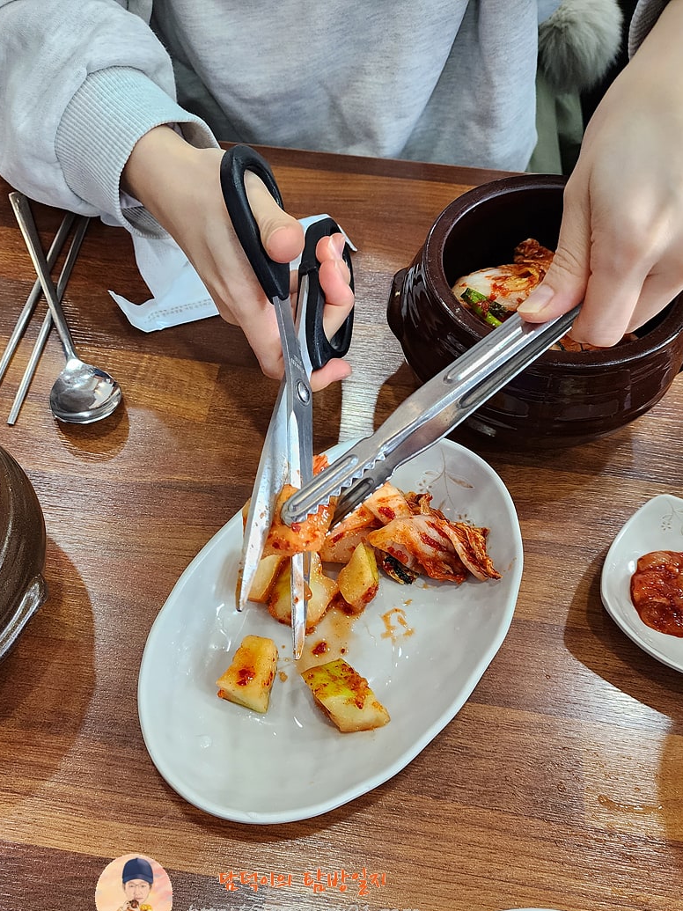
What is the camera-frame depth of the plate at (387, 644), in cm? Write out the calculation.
Edges: (137, 703), (523, 569)
True size across the view: about 19.9 cm
Size in pixels = sqrt((523 - 137)^2 + (703 - 569)^2) = 409 px
Focal length: about 840 px
Distance from the camera = focal length * true size / size in pixels = 840 * 19.9 / 409 = 40.9 cm
